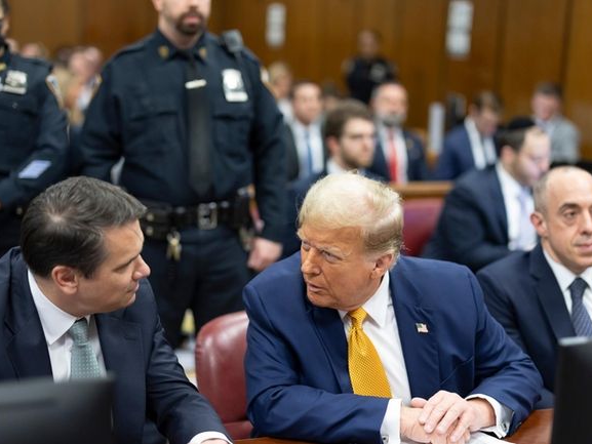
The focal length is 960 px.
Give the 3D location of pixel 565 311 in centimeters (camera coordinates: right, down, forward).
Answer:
(79, 26, 283)

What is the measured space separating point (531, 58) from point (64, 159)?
21.4ft

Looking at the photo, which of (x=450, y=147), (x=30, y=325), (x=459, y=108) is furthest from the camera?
(x=459, y=108)

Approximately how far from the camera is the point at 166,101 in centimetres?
340

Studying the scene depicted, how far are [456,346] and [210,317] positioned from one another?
142 centimetres

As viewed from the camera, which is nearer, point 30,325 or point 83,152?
point 30,325

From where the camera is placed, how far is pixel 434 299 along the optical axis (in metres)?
2.31

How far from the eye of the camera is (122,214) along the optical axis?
75.5 inches

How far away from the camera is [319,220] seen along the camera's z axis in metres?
2.15

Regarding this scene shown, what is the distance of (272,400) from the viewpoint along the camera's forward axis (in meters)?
2.12

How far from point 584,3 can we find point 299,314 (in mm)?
6741

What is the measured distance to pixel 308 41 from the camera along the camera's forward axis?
41.4 ft

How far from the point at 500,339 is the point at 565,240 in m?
0.63

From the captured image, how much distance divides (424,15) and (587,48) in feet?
9.06

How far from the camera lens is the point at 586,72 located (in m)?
8.21

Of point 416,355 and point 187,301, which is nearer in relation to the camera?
point 416,355

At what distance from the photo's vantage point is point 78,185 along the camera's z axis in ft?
6.35

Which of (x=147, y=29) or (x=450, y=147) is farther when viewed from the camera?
(x=147, y=29)

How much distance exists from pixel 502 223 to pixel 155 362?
245cm

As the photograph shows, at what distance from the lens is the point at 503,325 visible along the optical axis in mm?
2798

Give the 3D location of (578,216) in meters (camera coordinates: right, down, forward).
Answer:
(0.85, -0.02, 2.94)

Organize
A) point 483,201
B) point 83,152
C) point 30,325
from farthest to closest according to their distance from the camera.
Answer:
point 483,201, point 83,152, point 30,325

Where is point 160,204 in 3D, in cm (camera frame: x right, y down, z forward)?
(-48, -6, 339)
